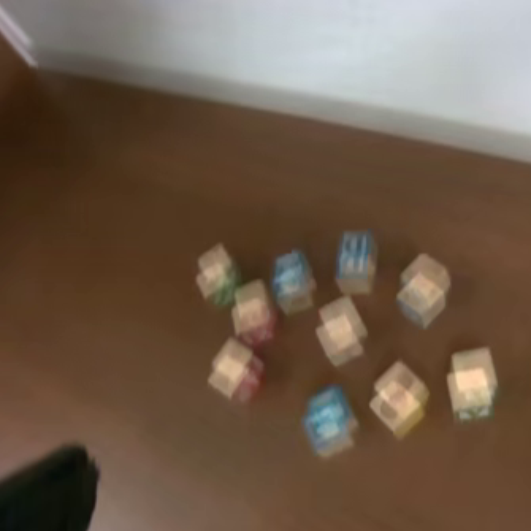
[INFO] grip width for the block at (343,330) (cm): 4.2
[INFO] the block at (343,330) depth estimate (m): 0.447
